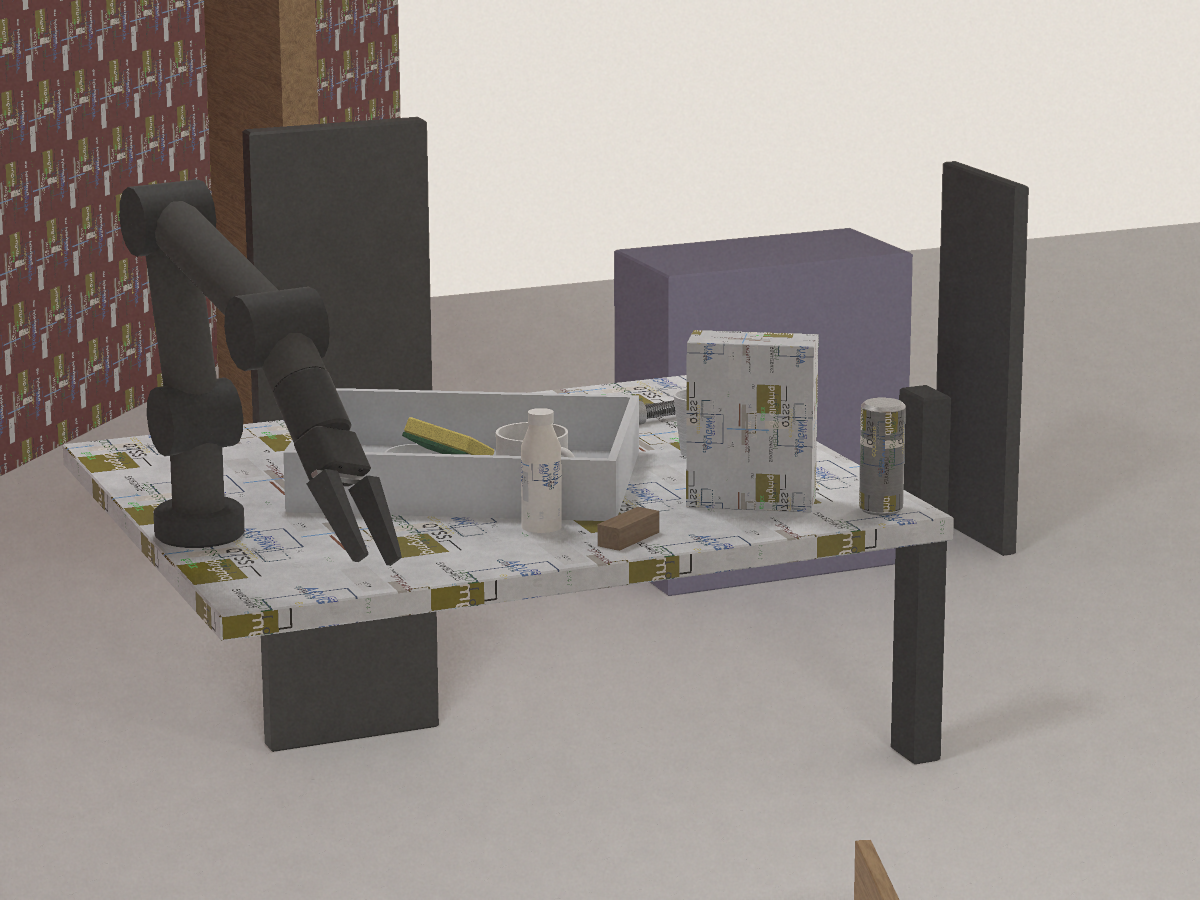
How much farther off is the point at (388,635) than the can at (882,456)?
(A) 1.10 m
(B) 1.58 m
(C) 2.26 m
(D) 0.77 m
Answer: (B)
please estimate depth for the point at (753,458)
(A) 2.24 m
(B) 5.93 m
(C) 9.63 m
(D) 3.65 m
Answer: (D)
Tell me if the block at (628,528) is beyond 7 m from the camera.
(A) Yes
(B) No
Answer: (B)
Along the viewing direction, how far away is the bottle at (541,474)?
(A) 3.56 m
(B) 1.66 m
(C) 7.66 m
Answer: (A)
What's the straight distance from the box at (751,420) over to the can at (882,456)?
(A) 0.05 m
(B) 0.09 m
(C) 0.16 m
Answer: (C)
is the point at (565,766) behind the point at (513,433) depth-wise
(A) No
(B) Yes
Answer: (B)
Can you see whether the point at (773,380) or the point at (289,766) is farther from the camera?
(A) the point at (289,766)
(B) the point at (773,380)
Answer: (A)
distance the bottle at (541,474) and the block at (628,528)
(A) 0.25 m
(B) 0.18 m
(C) 0.12 m
Answer: (C)
